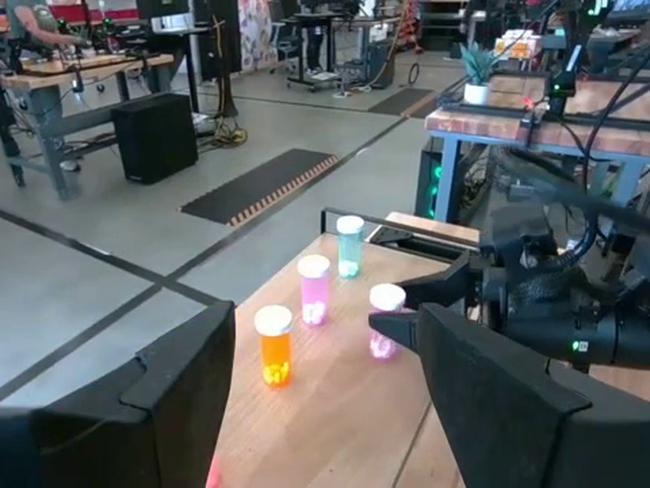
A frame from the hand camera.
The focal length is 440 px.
Give me the range from the camera to the spot at pixel <461, 378>. 0.09 metres
How far is the spot at pixel <183, 357> from where the picture was taken? 0.07 metres
For my depth test, please say which of the spot at pixel <454, 283> and the spot at pixel <387, 157> is the farther object. the spot at pixel <387, 157>
What's the z-distance of the spot at pixel <320, 206> from the camera? 2.82 metres
How much is the distance from the spot at pixel <183, 224> to the spot at pixel <461, 378>? 2.67 metres
how far is it the spot at pixel <4, 118> to the spot at pixel <183, 357> 3.82 metres
For this image, is the spot at pixel <4, 118> less than 1.9 metres away from the camera? no
From this vantage point, how far off is the spot at pixel <183, 224>? 2.60 metres
